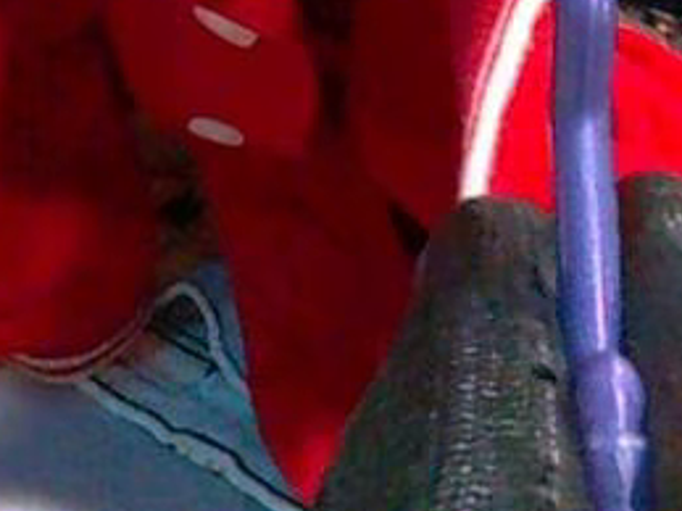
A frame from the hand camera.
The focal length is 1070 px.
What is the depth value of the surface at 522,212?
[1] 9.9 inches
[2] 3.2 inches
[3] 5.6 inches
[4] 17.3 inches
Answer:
[2] 3.2 inches
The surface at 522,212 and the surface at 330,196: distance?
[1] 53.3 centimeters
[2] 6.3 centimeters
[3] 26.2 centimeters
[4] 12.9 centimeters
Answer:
[4] 12.9 centimeters
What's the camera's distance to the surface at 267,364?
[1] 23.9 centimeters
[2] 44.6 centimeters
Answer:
[1] 23.9 centimeters
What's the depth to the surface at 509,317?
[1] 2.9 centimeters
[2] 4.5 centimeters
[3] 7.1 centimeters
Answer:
[3] 7.1 centimeters
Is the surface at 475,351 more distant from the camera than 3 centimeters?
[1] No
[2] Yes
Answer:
[2] Yes
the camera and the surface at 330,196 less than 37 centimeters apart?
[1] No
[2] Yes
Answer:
[2] Yes
